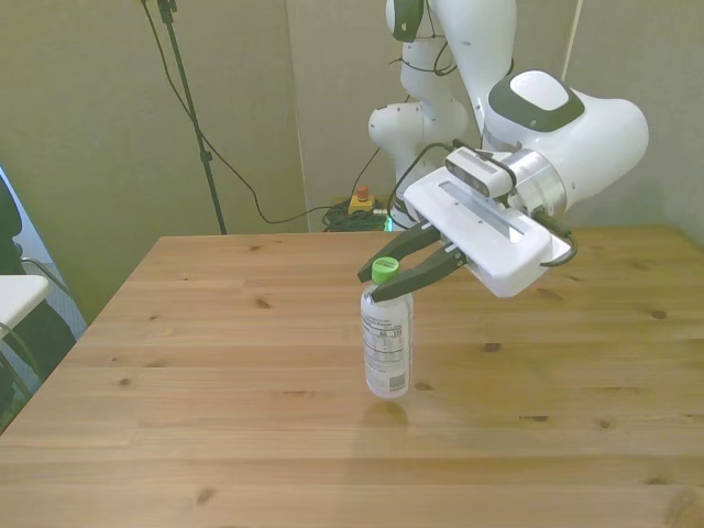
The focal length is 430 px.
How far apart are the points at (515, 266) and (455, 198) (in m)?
0.132
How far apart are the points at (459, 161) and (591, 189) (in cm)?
14.6
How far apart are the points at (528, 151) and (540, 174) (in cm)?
3.7
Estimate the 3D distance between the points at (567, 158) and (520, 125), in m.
0.064
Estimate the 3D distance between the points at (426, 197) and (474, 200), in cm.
5.9
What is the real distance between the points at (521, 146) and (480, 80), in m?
0.221
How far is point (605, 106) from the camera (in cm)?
46.1
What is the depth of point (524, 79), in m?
0.486
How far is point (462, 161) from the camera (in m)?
0.509
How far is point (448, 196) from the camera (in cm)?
49.6
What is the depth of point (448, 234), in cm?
45.3
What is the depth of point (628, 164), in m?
0.454
